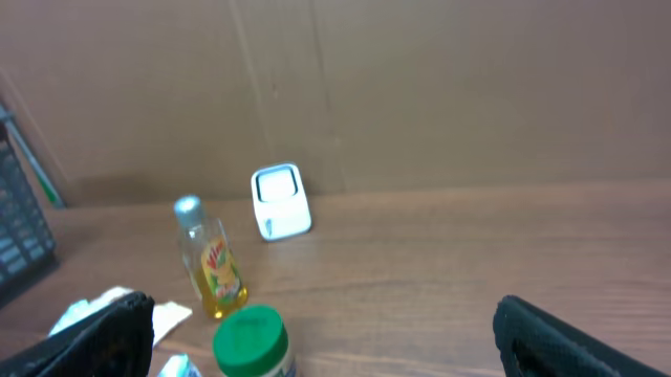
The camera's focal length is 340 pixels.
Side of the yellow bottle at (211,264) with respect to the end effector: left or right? left
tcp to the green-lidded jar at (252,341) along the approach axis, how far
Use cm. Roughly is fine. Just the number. 14
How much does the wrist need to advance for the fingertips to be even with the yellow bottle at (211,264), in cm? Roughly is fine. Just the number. 26
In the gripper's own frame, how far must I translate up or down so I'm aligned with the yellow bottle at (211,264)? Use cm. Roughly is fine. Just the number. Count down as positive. 19
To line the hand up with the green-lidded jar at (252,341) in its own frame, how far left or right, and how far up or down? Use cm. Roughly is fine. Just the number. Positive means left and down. (7, 18)
